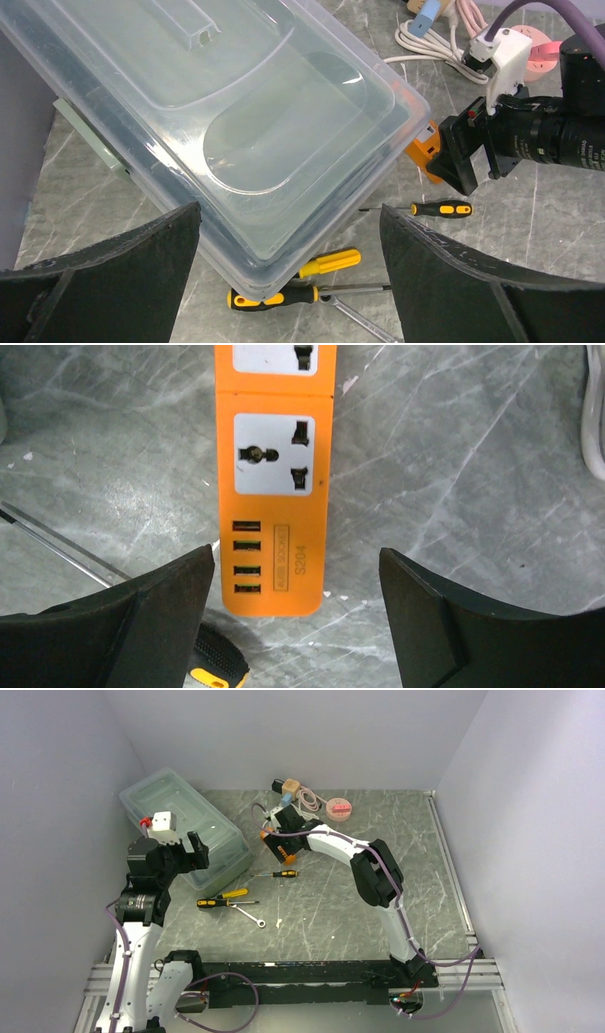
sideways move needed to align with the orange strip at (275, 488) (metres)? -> Should be 0.009 meters to the left.
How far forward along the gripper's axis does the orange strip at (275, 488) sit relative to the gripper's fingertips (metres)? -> Close to 0.014 meters.
